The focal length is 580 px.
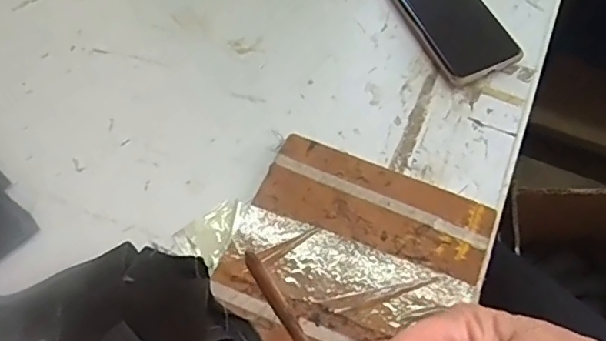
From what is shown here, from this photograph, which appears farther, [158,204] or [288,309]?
[158,204]

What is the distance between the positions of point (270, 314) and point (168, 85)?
0.731 ft

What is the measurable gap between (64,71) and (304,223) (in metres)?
0.262

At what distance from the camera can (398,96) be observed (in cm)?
49.9

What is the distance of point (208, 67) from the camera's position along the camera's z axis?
20.56 inches

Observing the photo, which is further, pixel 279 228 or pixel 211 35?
pixel 211 35

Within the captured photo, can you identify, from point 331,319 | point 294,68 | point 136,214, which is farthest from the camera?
point 294,68

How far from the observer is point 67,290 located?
1.419 ft

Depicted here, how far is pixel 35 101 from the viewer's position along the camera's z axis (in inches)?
20.44

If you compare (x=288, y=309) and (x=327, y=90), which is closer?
(x=288, y=309)

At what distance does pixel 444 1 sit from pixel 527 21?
8.3 centimetres

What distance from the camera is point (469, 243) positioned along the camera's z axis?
42.5cm

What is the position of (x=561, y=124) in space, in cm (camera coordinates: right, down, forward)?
(54.8, -9.7, 116.0)

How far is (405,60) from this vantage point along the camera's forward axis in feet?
1.693

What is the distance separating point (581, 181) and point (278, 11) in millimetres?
978

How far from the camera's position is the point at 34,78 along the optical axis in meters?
0.530

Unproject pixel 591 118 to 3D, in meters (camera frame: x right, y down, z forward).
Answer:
(0.589, -0.106, 1.112)

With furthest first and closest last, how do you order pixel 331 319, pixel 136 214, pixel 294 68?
pixel 294 68 > pixel 136 214 > pixel 331 319

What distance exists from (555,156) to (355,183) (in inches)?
37.25

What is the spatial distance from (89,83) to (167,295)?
8.77 inches

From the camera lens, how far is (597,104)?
1082 millimetres

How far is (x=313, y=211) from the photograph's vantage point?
44.6 centimetres

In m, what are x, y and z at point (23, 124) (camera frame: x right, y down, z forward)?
(-0.228, -0.039, 0.510)
